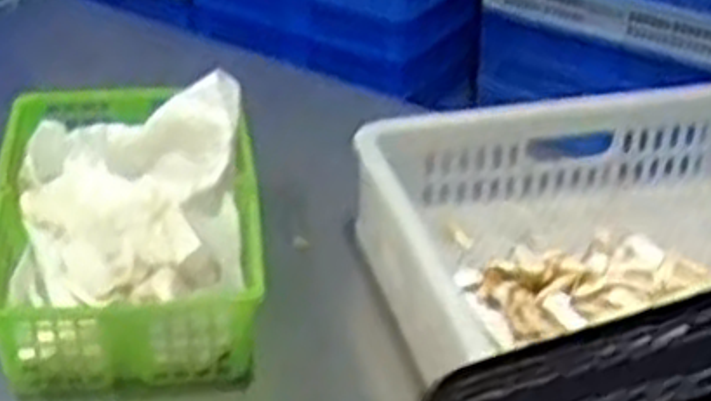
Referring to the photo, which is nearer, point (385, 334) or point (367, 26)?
point (385, 334)

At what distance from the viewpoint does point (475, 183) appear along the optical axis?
1065 millimetres

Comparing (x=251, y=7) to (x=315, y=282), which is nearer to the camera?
(x=315, y=282)

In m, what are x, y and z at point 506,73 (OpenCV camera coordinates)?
(0.374, -0.314, 2.952)

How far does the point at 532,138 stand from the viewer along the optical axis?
1065 mm

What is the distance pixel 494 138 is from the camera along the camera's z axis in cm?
104.6

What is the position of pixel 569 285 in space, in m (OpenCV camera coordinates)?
(0.172, 0.068, 0.958)

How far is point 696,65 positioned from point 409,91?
0.69 m

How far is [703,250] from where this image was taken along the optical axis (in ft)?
3.55

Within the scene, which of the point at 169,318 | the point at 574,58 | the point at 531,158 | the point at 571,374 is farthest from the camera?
the point at 574,58

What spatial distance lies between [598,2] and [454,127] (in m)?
1.50

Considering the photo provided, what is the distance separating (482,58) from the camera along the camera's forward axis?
288.5cm

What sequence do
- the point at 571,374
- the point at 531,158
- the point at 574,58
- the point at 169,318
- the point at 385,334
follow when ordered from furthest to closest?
the point at 574,58, the point at 531,158, the point at 385,334, the point at 169,318, the point at 571,374

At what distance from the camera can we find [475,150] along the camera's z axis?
104.1cm

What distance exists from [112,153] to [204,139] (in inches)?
3.40

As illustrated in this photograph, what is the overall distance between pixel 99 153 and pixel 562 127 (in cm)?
41.6

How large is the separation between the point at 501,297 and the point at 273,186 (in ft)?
0.77

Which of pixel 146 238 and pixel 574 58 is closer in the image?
pixel 146 238

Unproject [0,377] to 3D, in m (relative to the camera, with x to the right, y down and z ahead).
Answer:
(-0.254, 0.127, 0.856)

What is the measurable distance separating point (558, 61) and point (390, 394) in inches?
81.71

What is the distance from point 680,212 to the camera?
1.14 metres

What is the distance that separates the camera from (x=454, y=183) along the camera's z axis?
1.06 metres

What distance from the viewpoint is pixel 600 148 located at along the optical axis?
1103 mm
